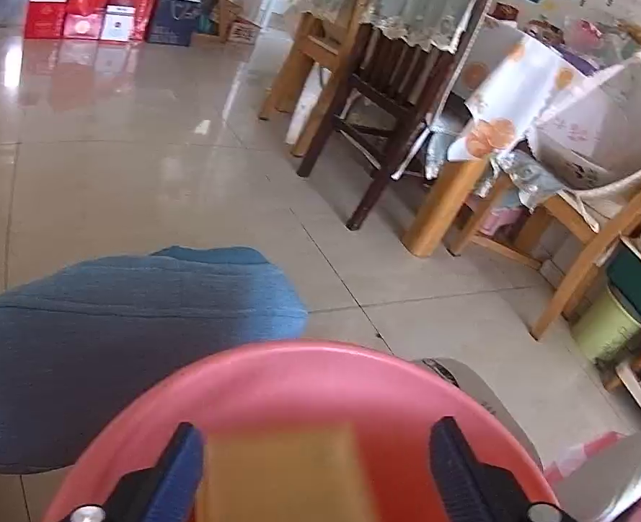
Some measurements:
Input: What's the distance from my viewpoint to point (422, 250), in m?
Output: 1.392m from the camera.
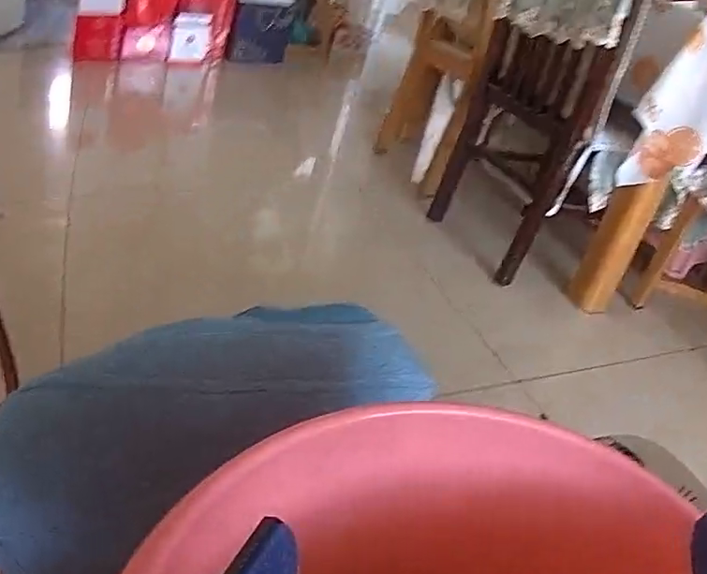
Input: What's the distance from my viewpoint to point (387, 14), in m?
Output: 3.193m from the camera.
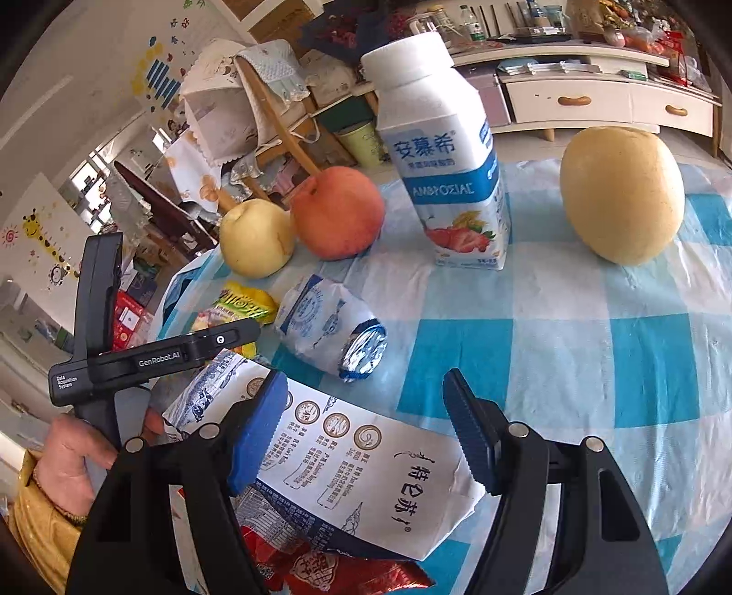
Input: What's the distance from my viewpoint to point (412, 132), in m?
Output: 0.107m from the camera.
